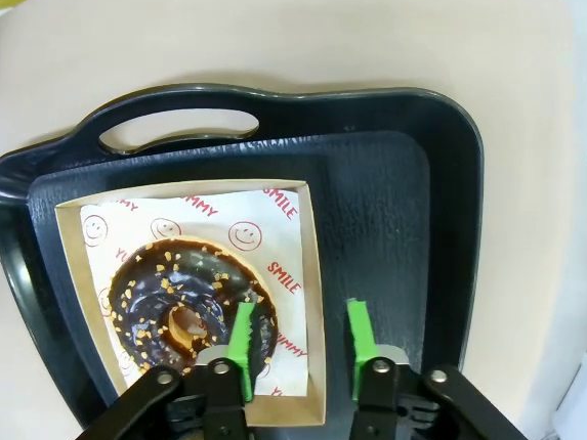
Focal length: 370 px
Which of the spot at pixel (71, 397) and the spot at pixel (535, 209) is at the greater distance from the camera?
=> Farther: the spot at pixel (71, 397)
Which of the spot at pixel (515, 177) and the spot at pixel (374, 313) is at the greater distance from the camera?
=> Farther: the spot at pixel (374, 313)
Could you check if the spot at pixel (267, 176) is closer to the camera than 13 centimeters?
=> No
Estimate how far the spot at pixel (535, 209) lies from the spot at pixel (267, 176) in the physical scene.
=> 15.6 centimeters or so.
